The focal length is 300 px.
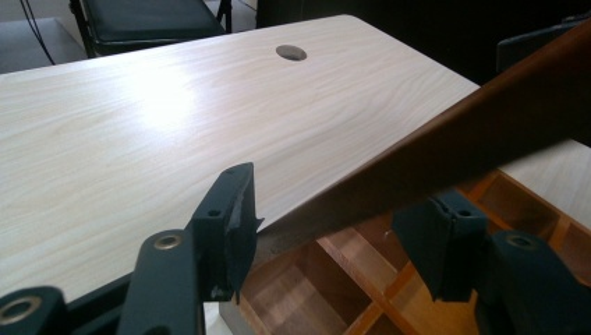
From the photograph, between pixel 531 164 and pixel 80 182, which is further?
pixel 531 164

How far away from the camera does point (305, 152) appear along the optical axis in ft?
1.058

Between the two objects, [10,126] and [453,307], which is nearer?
[453,307]

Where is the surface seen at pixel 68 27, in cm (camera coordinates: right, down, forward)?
(-109.1, -67.6, 144.4)

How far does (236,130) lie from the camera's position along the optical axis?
0.325 meters

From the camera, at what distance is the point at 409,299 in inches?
8.99

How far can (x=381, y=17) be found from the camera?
0.966 m

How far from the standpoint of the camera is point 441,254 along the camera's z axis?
0.243 feet

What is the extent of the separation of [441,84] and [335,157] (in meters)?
0.287

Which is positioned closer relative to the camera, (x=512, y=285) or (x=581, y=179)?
(x=512, y=285)

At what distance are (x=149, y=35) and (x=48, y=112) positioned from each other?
27.66 inches

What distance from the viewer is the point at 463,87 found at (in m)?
0.506

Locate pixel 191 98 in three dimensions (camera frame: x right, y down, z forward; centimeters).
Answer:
(-12.0, -8.0, 34.7)

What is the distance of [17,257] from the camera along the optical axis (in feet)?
0.655

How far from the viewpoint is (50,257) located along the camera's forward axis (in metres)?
0.203

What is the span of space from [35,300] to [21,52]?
1.771 meters

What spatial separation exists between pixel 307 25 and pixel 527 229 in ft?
1.524

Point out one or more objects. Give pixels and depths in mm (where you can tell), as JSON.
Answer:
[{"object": "box", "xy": [349, 278], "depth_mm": 182}, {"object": "lid", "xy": [474, 119]}]
